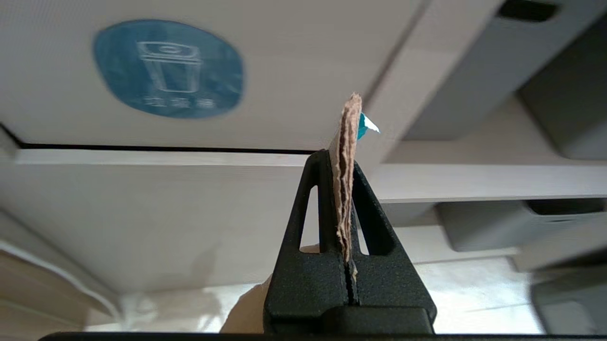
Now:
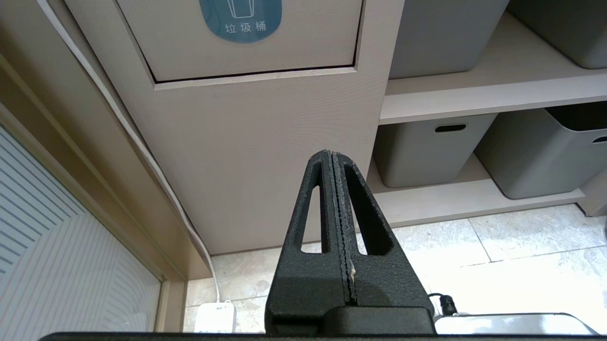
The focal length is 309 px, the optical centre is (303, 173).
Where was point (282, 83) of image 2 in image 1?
[231, 168]
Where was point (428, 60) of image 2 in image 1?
[416, 130]
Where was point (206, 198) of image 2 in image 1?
[113, 258]
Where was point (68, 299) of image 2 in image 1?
out of view
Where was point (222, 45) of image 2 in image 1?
[139, 116]
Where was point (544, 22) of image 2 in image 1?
[530, 91]
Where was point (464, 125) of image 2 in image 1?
hidden
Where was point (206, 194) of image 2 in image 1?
[112, 255]
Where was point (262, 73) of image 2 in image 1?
[203, 150]
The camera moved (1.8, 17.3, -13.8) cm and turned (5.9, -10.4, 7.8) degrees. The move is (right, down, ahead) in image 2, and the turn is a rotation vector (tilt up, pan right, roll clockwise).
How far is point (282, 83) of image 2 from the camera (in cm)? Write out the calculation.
Same point in image 1: (231, 168)
Lens distortion: small
With the camera's turn undone = (231, 168) rotated by (-5.9, 10.4, -7.8) degrees = (290, 205)
Disparity in y = 205 - 83 = 122 px
Pixels from centre = 205 - 173 = 32 px
Depth = (focal length × move down - pixels from centre × move ahead) / disparity = (309 × 17.3 - 32 × (-13.8)) / 122 = (5345.7 - (-441.6)) / 122 = 5787.3 / 122 = 47.4 cm
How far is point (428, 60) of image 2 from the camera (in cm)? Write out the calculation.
Same point in image 1: (416, 130)
Lens distortion: small
With the camera's turn undone = (416, 130) rotated by (-5.9, 10.4, -7.8) degrees = (477, 140)
Disparity in y = 140 - 60 = 80 px
Pixels from centre = 140 - 173 = -33 px
Depth = (focal length × move down - pixels from centre × move ahead) / disparity = (309 × 17.3 - (-33) × (-13.8)) / 80 = (5345.7 - 455.4) / 80 = 4890.3 / 80 = 61.1 cm
